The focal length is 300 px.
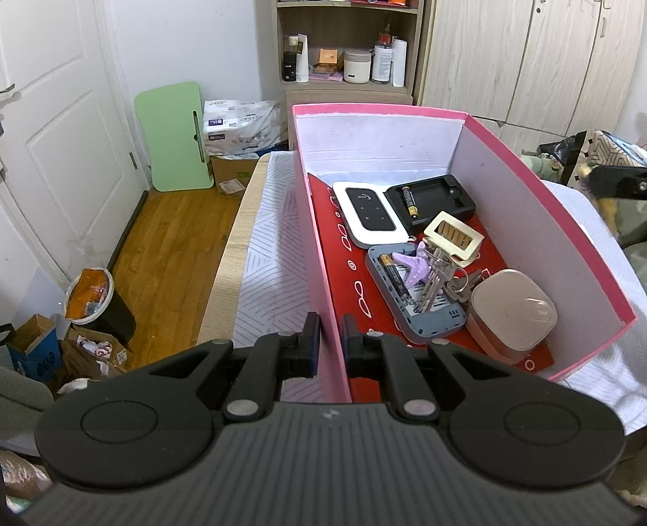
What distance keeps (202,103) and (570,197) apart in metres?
1.465

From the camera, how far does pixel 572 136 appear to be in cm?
95.8

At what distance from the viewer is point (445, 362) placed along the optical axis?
0.247 feet

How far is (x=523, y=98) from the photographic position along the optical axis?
0.891 metres

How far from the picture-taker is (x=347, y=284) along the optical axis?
0.772ft

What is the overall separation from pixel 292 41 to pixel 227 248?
3.137ft

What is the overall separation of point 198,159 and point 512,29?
1.480 metres

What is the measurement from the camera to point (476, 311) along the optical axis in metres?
0.214

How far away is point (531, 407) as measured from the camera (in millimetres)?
51

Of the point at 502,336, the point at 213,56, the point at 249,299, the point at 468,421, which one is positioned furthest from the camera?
the point at 213,56

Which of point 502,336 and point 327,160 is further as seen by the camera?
point 327,160

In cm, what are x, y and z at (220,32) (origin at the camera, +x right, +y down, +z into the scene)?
(-46.5, -94.4, 99.7)

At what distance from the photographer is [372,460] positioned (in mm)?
45

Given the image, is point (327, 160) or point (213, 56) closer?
point (327, 160)

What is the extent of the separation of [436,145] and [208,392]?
350mm

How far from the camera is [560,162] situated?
0.958m

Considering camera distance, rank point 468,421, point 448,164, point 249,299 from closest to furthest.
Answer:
point 468,421
point 249,299
point 448,164

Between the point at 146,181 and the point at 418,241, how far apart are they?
1.615 meters

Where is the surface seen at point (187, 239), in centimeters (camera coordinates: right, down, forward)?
(-62.1, -5.6, 124.1)

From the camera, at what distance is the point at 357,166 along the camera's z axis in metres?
0.340

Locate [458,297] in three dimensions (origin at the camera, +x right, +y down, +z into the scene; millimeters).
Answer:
(108, 37, 236)

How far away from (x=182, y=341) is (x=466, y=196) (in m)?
0.973

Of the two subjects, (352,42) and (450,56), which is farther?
(352,42)
